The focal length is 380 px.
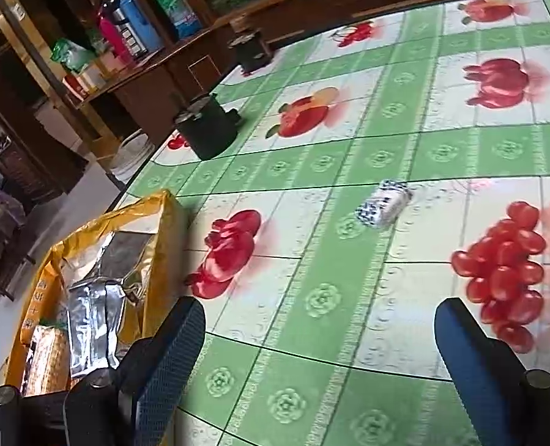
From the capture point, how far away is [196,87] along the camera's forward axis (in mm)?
1495

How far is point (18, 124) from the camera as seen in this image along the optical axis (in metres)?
3.055

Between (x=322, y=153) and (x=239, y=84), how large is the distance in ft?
0.998

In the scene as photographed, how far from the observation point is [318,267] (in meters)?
0.248

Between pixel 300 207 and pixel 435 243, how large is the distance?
0.387 feet

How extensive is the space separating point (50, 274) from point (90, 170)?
3.650m

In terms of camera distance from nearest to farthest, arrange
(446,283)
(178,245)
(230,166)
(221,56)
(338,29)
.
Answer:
(446,283)
(178,245)
(230,166)
(338,29)
(221,56)

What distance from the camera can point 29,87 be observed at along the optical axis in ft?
11.298

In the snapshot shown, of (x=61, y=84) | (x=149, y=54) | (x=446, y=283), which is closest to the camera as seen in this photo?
(x=446, y=283)

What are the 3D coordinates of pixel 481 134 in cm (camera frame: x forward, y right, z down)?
(24.7, 15.5, -6.6)

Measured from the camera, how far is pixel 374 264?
0.226 metres

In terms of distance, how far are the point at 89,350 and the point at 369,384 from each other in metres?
0.186

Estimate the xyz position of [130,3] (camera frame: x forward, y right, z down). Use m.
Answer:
(1.410, -0.693, -0.978)

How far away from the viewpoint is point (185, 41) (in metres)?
1.392

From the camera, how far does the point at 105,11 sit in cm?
158.3

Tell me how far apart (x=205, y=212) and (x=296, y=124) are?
0.134m

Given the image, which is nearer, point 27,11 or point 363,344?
point 363,344

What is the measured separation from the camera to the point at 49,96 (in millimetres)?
2023

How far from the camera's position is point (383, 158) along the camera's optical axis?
11.26 inches

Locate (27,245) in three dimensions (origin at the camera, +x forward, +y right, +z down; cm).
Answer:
(306.2, -240.2, 25.4)

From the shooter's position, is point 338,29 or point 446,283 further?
point 338,29

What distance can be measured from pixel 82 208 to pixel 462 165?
10.407ft

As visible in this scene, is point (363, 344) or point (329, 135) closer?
point (363, 344)
